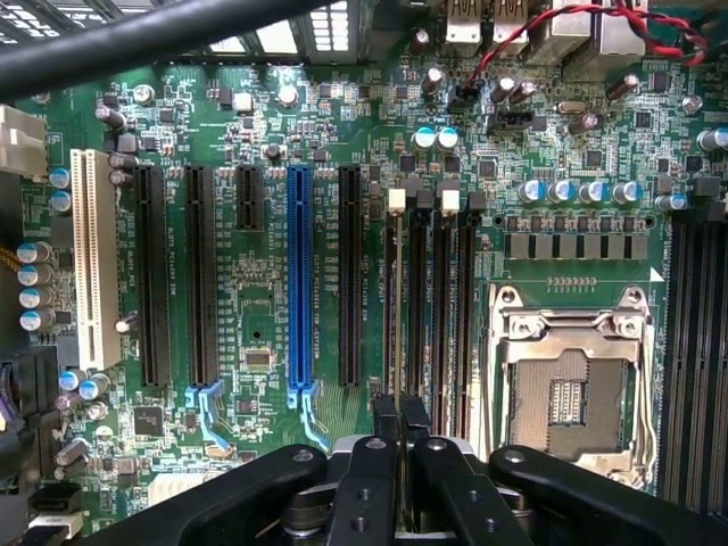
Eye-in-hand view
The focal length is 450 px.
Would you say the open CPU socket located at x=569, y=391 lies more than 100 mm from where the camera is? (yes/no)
yes

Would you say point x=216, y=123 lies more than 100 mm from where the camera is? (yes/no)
yes

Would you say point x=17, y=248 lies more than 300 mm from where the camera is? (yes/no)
no

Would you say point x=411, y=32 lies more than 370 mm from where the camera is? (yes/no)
no

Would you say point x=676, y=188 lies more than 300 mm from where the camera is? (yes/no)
no

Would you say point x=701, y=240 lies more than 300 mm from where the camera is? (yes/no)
no

